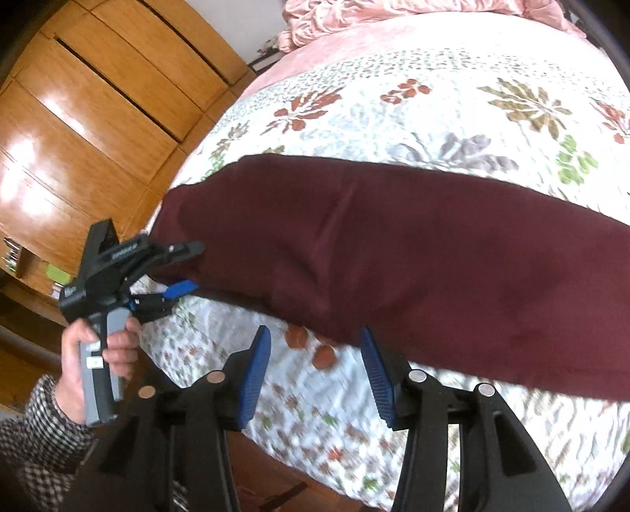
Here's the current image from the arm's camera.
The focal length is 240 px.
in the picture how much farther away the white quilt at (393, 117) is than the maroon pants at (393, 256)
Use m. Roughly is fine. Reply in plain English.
0.07 meters behind.
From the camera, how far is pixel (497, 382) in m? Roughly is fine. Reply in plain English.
Close to 0.11 meters.
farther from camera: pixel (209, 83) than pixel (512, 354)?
Yes.
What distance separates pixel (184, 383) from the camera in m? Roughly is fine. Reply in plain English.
I'd estimate 0.23 meters.
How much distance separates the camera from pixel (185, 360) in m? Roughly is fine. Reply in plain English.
0.24 meters.
